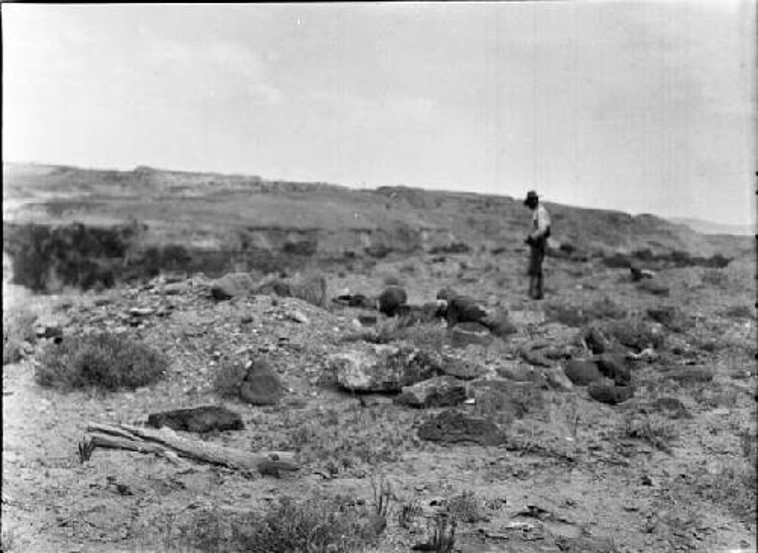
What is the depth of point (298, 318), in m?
9.570
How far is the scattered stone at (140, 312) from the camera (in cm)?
977.3
